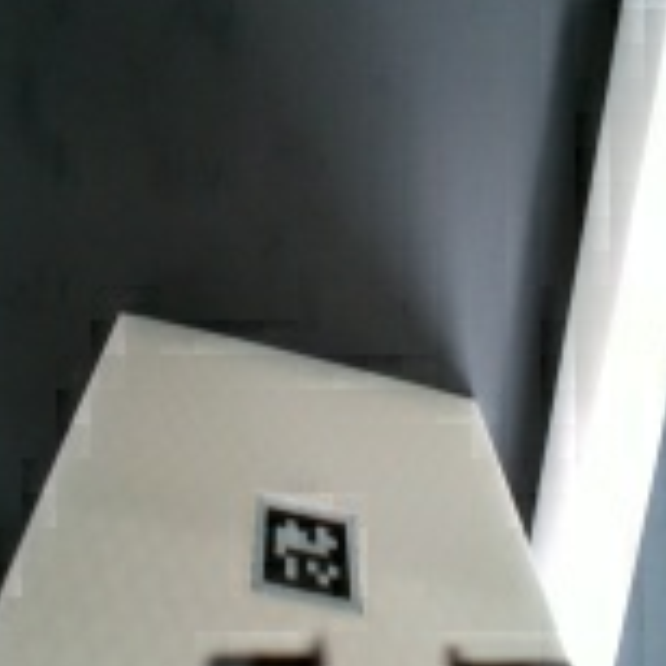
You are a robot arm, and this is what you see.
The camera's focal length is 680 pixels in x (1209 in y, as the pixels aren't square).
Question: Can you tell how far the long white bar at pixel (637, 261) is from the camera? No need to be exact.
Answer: 8 inches

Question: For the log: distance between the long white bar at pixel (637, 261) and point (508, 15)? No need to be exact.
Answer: 2 inches

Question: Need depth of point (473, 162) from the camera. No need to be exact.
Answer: 9 inches

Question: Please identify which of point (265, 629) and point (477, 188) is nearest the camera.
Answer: Point (265, 629)

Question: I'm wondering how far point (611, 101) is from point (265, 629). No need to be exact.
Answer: 6 inches

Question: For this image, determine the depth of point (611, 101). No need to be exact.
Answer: 8 inches

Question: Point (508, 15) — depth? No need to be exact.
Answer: 8 inches

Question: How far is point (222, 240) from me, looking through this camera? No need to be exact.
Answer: 9 inches

